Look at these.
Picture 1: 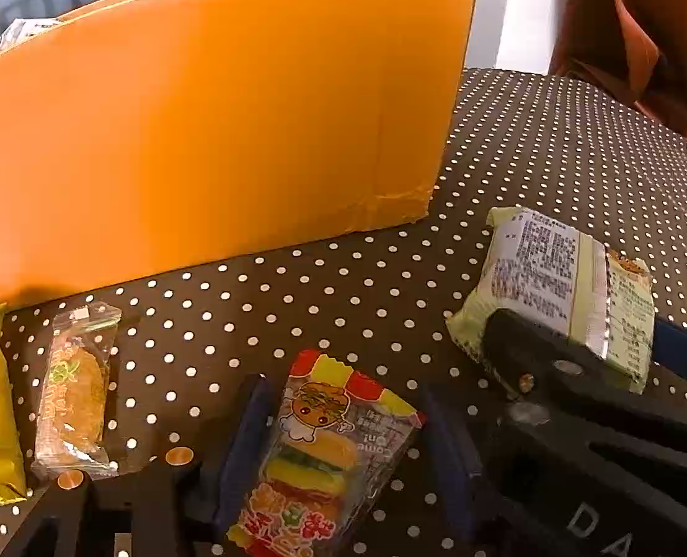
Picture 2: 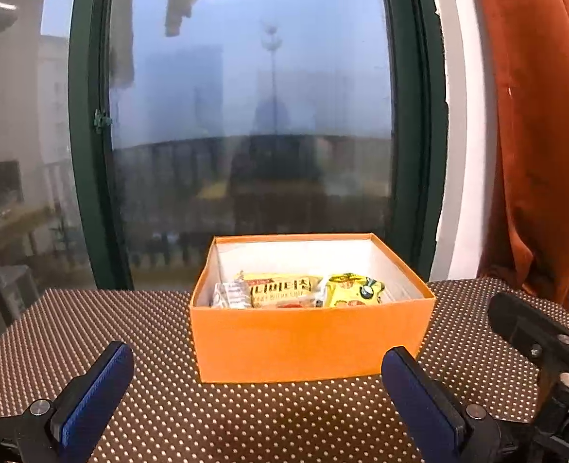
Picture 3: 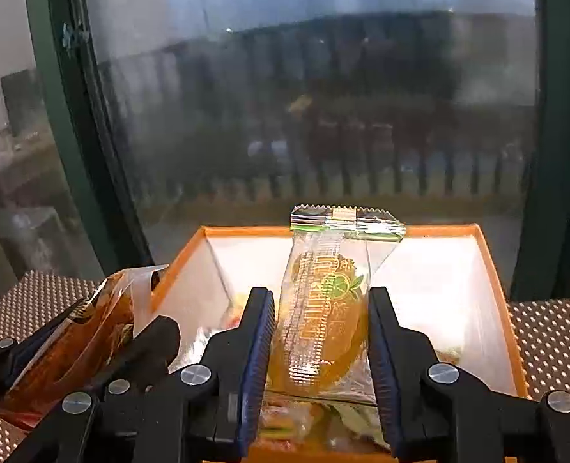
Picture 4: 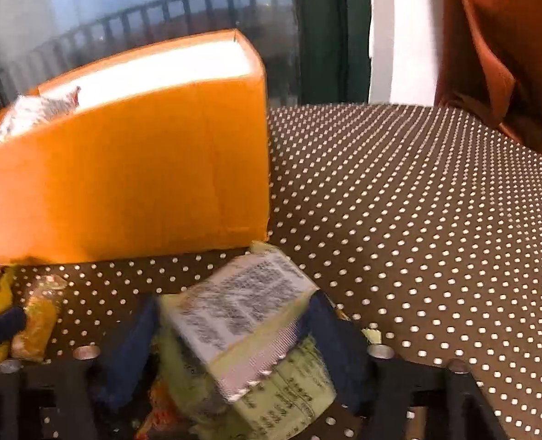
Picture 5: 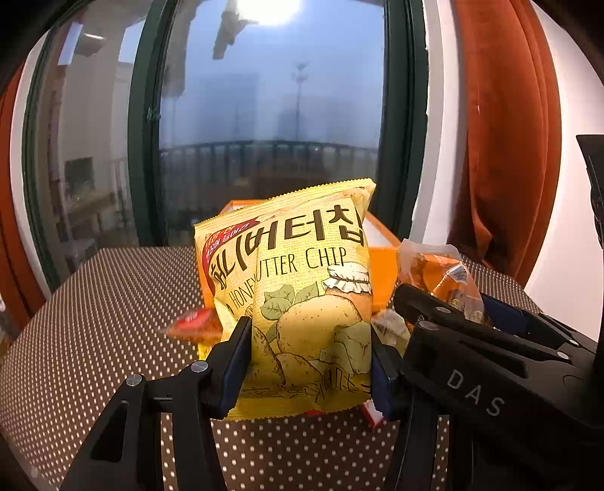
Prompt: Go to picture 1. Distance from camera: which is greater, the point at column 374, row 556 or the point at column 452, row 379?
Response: point at column 452, row 379

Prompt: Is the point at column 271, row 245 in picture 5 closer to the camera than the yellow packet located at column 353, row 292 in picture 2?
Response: Yes

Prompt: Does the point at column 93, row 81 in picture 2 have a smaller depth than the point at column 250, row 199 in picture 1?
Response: No

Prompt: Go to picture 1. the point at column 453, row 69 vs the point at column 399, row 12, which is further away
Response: point at column 453, row 69

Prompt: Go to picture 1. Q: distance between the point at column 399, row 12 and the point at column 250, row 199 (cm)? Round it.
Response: 9

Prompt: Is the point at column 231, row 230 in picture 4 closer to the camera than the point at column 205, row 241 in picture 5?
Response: No

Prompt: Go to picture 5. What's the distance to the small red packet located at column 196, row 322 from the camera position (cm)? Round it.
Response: 24

